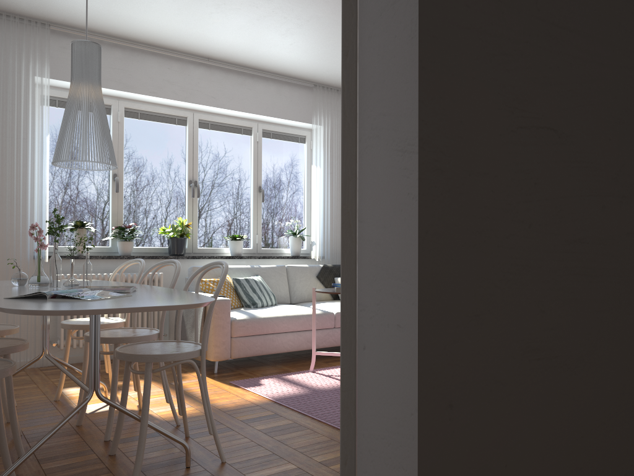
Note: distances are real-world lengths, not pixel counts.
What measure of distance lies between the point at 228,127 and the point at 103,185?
1476 millimetres

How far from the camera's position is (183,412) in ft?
9.22

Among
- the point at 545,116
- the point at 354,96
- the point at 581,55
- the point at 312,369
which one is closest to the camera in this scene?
the point at 354,96

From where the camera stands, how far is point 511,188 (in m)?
0.68

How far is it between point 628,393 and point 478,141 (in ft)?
1.65

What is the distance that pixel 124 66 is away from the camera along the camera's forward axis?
506 cm

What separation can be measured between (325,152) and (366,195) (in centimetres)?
573

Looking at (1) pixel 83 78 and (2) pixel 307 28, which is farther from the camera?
(2) pixel 307 28

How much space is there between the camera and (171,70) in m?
5.32

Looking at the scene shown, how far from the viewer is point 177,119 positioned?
221 inches

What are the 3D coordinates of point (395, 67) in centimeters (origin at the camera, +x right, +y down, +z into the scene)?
(9, -20, 62)

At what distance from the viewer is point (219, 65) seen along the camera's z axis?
5.54 metres

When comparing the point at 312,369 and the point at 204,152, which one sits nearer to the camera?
the point at 312,369

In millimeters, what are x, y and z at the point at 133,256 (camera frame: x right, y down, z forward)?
(-1693, 80, 5064)

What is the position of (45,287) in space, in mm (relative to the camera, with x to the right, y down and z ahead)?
(-1447, 211, 2925)

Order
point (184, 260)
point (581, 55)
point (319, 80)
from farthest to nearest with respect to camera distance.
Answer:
point (319, 80)
point (184, 260)
point (581, 55)

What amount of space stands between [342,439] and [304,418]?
104 inches

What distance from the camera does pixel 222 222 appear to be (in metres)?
5.90

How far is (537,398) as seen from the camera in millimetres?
712

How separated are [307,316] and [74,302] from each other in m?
2.98

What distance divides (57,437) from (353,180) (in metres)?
2.80

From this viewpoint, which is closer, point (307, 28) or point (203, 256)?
point (307, 28)

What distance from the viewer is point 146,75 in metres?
5.18
